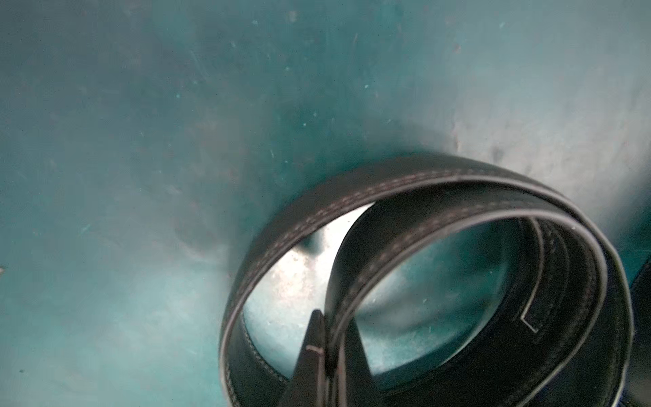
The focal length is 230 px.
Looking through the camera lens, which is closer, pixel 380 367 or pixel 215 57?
pixel 215 57

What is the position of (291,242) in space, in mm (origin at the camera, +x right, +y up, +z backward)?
(-12, -15, -86)

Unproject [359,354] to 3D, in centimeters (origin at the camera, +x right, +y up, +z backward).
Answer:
(1.1, -4.5, -7.1)

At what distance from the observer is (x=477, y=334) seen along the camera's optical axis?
0.495 ft

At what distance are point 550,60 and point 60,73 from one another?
0.195 m

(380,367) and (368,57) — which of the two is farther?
(380,367)

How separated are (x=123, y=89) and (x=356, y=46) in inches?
3.49

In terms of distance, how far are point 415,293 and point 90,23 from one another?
0.179m

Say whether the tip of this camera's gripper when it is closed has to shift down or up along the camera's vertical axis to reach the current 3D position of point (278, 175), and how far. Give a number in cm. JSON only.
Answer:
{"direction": "up", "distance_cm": 6.0}

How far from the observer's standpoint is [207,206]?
101 millimetres

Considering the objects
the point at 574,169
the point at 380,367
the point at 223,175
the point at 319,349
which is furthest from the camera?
the point at 380,367

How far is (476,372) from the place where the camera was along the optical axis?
145 millimetres

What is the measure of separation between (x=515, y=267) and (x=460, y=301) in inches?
1.47

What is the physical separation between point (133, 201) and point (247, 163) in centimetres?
5.0

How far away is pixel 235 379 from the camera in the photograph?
4.16 inches

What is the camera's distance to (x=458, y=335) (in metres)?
0.149

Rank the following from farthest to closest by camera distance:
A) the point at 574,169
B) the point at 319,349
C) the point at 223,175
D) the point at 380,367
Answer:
the point at 380,367 → the point at 574,169 → the point at 223,175 → the point at 319,349

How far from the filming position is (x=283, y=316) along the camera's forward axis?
0.411 feet

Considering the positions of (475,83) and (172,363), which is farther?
(172,363)

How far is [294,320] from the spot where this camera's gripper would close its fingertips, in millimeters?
38

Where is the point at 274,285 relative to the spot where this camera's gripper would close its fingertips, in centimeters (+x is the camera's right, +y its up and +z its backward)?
(-2.5, 0.9, -2.3)

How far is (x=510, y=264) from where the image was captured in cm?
13.4

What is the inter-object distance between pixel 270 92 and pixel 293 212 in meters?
0.046

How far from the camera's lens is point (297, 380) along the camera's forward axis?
6.2 centimetres

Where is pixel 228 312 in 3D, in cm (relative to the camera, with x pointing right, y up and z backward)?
(-3.7, -4.2, -9.0)

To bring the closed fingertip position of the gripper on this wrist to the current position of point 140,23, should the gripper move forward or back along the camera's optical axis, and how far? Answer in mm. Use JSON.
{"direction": "back", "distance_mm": 17}

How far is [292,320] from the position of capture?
0.127 meters
